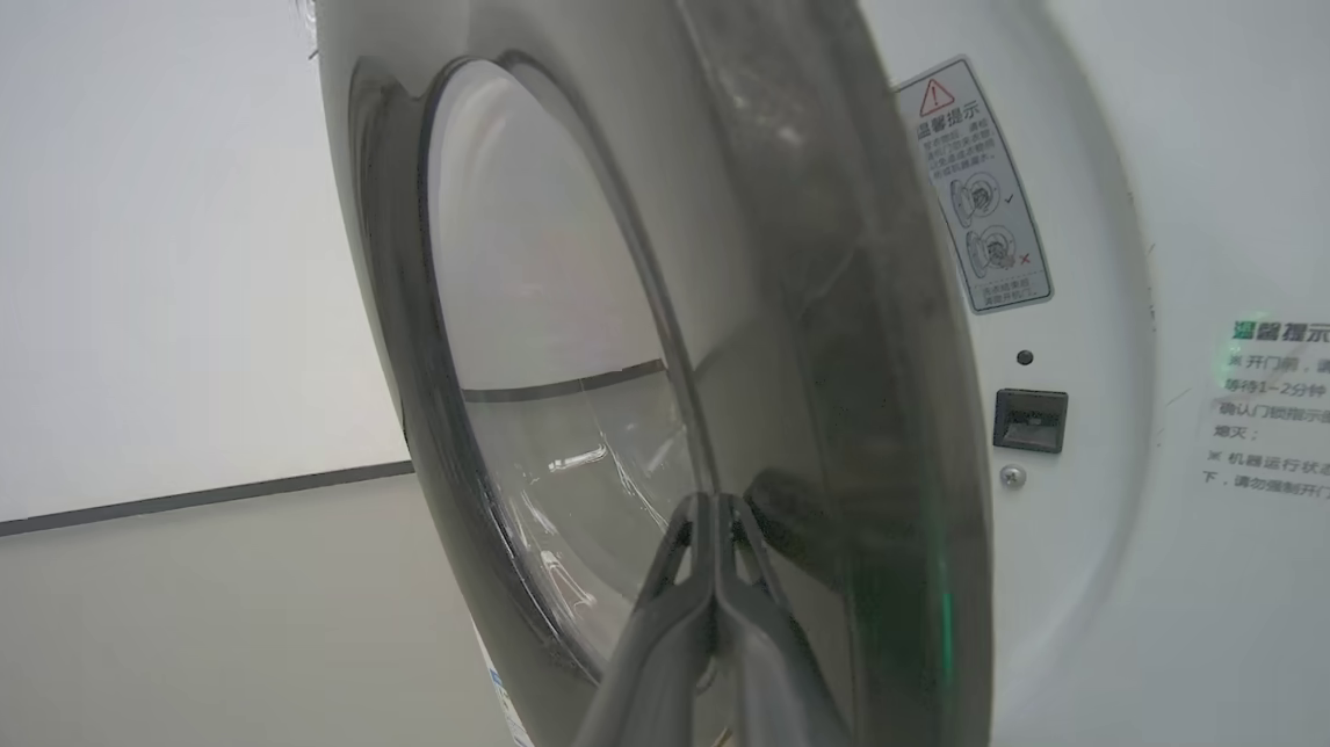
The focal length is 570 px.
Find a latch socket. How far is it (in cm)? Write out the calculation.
Location: (1031, 420)
Opposite edges: (1027, 450), (1032, 390)
Apparent span = √((1032 - 1027)² + (450 - 390)²) = 60 px
Actual span ≈ 1.7 cm
Distance = focal length × actual span / apparent span = 570 × 1.7 / 60 = 16.1 cm
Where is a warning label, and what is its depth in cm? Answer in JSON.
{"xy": [974, 187], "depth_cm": 14.2}
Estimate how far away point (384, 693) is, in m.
0.71
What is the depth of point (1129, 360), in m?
0.12
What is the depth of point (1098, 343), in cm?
12.9
